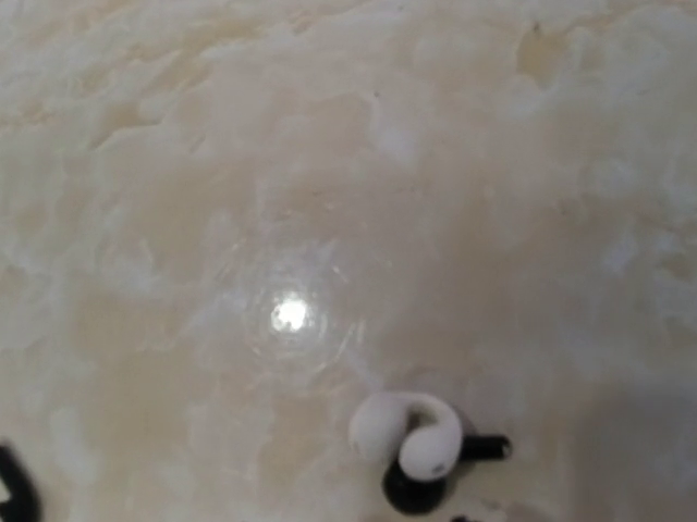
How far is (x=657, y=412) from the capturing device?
0.421 feet

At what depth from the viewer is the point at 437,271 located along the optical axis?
5.82 inches

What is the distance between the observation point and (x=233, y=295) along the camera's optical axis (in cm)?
15.7

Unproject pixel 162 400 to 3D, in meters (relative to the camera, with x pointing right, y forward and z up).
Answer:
(-0.052, 0.154, -0.040)

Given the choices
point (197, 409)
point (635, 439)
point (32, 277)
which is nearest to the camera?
point (635, 439)

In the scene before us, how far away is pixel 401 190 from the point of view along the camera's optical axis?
0.509 ft

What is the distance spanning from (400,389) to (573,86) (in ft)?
0.331

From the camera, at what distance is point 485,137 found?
0.154m

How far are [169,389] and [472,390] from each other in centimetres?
8.5

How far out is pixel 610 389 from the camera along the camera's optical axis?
0.433ft

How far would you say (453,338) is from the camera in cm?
14.3

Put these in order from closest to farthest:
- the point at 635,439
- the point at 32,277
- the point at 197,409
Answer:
1. the point at 635,439
2. the point at 197,409
3. the point at 32,277

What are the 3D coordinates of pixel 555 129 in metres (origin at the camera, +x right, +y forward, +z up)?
(0.061, 0.151, 0.038)

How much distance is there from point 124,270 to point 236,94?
6.6 cm

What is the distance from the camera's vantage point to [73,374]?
161 millimetres

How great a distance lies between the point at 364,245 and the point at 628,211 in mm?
74

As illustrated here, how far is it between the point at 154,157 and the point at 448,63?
97mm

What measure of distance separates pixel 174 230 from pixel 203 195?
1.4 centimetres

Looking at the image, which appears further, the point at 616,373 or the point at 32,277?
the point at 32,277

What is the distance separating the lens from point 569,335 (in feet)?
0.450

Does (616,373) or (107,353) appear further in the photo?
(107,353)

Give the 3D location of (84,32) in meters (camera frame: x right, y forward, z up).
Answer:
(-0.100, 0.194, 0.089)

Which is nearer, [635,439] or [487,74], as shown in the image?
[635,439]
